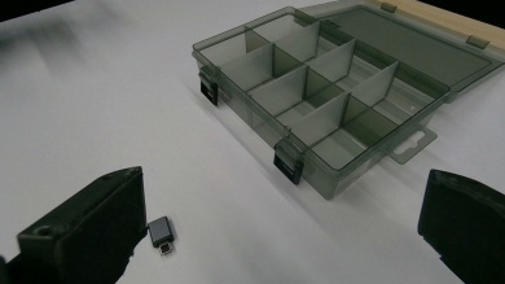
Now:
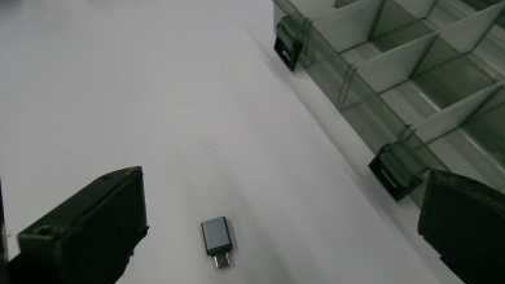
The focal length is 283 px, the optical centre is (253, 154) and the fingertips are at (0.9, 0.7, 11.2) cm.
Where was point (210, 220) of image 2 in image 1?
[155, 220]
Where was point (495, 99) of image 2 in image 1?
[350, 102]
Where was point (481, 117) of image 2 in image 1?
[356, 119]
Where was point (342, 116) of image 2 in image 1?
[255, 132]
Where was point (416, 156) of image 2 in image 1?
[293, 145]
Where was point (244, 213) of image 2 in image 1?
[181, 212]
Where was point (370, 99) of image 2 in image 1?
[263, 114]
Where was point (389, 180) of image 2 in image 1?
[288, 170]
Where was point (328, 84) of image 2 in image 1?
[242, 111]
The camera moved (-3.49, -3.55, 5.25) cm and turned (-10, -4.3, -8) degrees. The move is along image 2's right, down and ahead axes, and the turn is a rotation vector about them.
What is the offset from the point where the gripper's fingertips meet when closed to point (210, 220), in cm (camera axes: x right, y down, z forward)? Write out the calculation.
Same point in image 1: (155, 220)
Lens distortion: small
With the camera's turn undone = (155, 220) rotated by (10, 4.3, 8) degrees = (175, 157)
Parallax in y = 157 - 220 = -63 px
Pixels from centre = 157 - 154 = 3 px
Depth = (focal length · move down - pixels from centre · move ahead) / parallax = (283 · (-3.55) - 3 · 5.25) / (-63) = (-1004.65 - 15.75) / (-63) = -1020.4 / (-63) = 16.2 cm
Right of the camera = (x - centre x) · depth / focal length = (210 - 253) · 16.2 / 283 = -2.5 cm
Down from the camera = (y - centre y) · depth / focal length = (220 - 154) · 16.2 / 283 = 3.8 cm
From the fingertips = (right, down, depth) - fingertips = (-2.5, 3.8, 16.2) - (0.9, 0.7, 11.2) = (-3.4, 3.1, 5.0) cm
Between the fingers? no
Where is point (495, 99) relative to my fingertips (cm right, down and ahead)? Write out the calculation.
Same point in image 1: (350, 102)
Lens distortion: small
With the camera's turn undone = (350, 102) rotated by (10, 4.3, 8) degrees = (390, 63)
Parallax in x = 390 - 495 = -105 px
Pixels from centre = 390 - 253 = 137 px
Depth = (focal length · move right - pixels from centre · move ahead) / parallax = (283 · (-3.49) - 137 · 5.25) / (-105) = (-987.67 - 719.25) / (-105) = -1706.92 / (-105) = 16.3 cm
Right of the camera ≈ 14.1 cm
Down from the camera ≈ -3.2 cm
From the fingertips = (right, down, depth) - fingertips = (14.1, -3.2, 16.3) - (0.9, 0.7, 11.2) = (13.2, -3.9, 5.1) cm
Between the fingers? no
